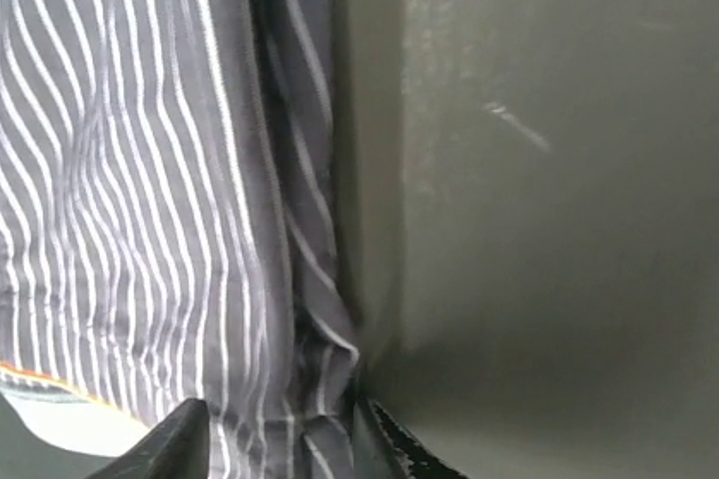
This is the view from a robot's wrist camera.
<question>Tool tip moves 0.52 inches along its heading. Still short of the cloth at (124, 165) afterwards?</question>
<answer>Yep.</answer>
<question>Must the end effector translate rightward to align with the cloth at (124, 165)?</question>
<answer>Nope.</answer>
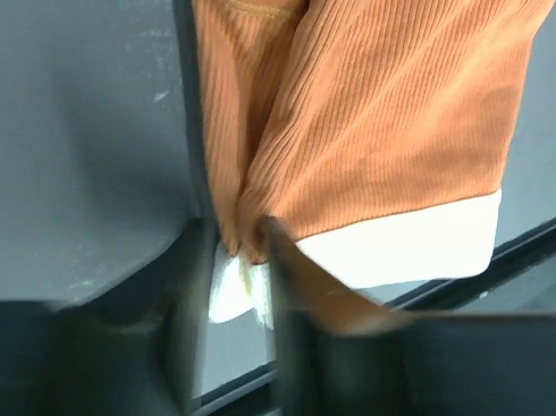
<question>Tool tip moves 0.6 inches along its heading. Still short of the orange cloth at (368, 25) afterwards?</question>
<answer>Yep.</answer>
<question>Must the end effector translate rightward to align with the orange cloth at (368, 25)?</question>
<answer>Yep.</answer>
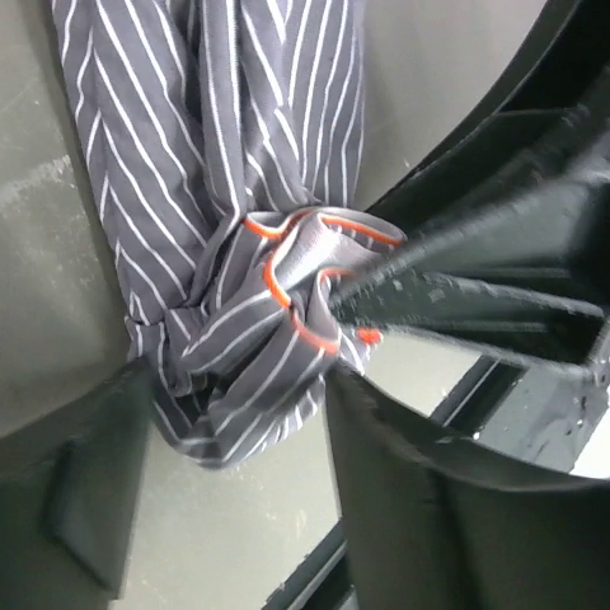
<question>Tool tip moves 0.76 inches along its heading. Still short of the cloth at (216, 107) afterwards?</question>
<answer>Yep.</answer>
